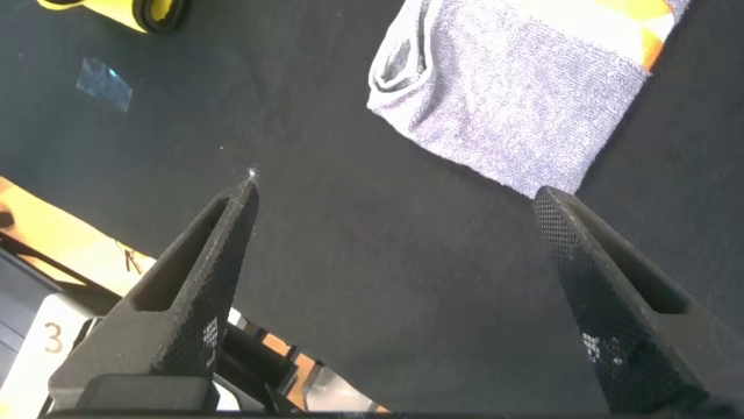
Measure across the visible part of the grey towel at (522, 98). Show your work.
Physical size ≈ 16.6 cm
Opposite edges: (370, 98), (632, 98)
Size in pixels = 632 - 370 = 262 px
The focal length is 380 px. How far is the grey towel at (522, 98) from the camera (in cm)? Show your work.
Depth = focal length · physical size / size in pixels = 380 · 16.6 / 262 = 24.1 cm
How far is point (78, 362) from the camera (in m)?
0.067
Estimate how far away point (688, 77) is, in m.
0.261
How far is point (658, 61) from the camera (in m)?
0.262
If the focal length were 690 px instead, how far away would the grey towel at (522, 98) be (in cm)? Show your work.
Depth = focal length · physical size / size in pixels = 690 · 16.6 / 262 = 43.7 cm
